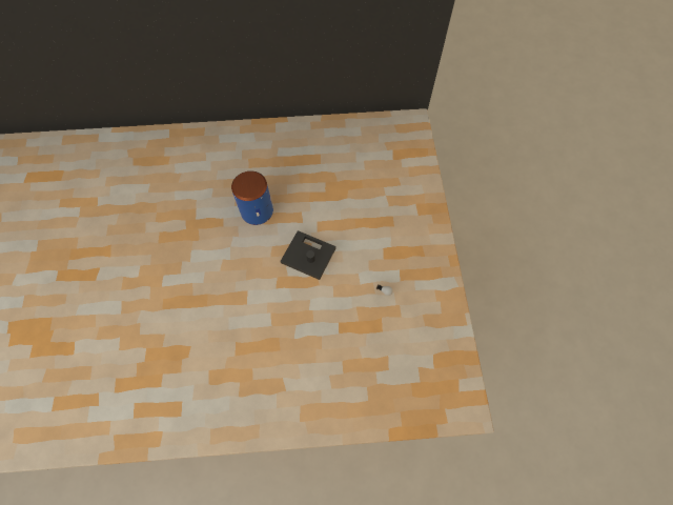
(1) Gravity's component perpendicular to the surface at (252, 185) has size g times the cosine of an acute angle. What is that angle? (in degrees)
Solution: 0
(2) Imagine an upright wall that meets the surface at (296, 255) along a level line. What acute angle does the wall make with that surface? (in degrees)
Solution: 90
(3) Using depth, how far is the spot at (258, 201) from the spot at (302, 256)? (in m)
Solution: 0.149
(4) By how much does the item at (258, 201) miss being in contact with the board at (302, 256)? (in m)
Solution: 0.072
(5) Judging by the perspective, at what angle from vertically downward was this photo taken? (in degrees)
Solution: 26
